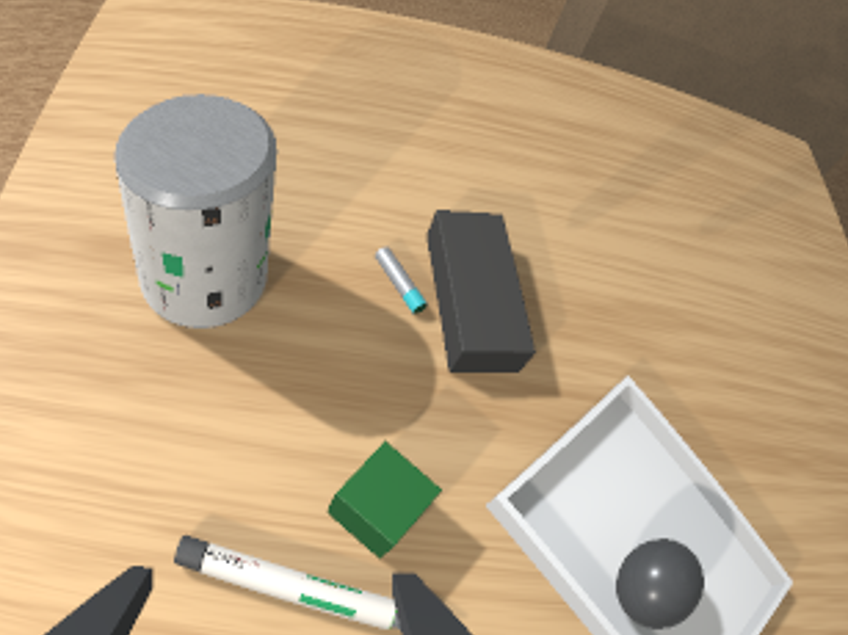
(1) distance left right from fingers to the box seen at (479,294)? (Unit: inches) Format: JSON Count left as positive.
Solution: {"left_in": -4.0}
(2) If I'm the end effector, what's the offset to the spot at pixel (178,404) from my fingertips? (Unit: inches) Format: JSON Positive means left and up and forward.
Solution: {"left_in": 2.4, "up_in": 0.5, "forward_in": 7.5}
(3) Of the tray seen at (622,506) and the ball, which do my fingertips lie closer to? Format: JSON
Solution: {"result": "ball"}
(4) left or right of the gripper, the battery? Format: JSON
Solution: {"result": "right"}
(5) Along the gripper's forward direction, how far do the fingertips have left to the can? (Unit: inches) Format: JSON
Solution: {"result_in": 5.0}
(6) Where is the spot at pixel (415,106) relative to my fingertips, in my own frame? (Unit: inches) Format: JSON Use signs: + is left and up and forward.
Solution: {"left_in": -3.4, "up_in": 8.4, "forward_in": 13.2}
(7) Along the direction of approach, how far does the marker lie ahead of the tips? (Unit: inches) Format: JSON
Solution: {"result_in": 5.2}
